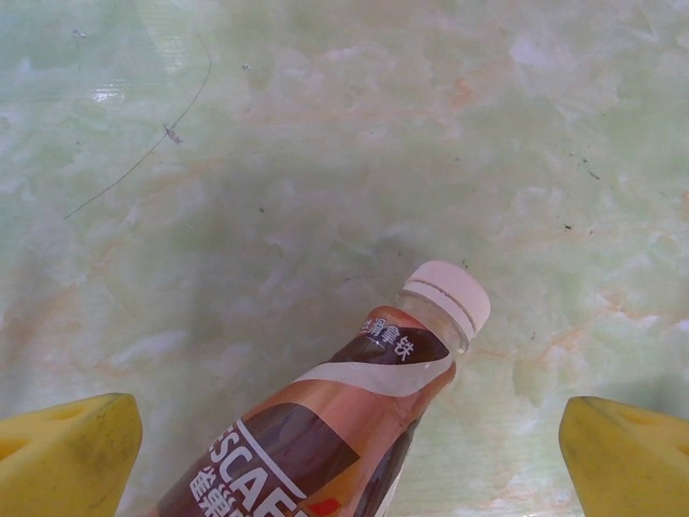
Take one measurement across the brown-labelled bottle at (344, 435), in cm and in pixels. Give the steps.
True span: about 4.4 cm
Opposite edges: (297, 379), (392, 492)
Apparent span = sqrt((392 - 297)^2 + (492 - 379)^2) = 148 px
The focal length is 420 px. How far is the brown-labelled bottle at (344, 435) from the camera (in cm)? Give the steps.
Depth = focal length * true span / apparent span = 420 * 4.4 / 148 = 12.5 cm
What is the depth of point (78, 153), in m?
0.174
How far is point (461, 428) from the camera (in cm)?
17.1
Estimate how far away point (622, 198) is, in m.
0.198
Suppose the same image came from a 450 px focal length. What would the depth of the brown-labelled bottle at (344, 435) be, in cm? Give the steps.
Depth = focal length * true span / apparent span = 450 * 4.4 / 148 = 13.4 cm
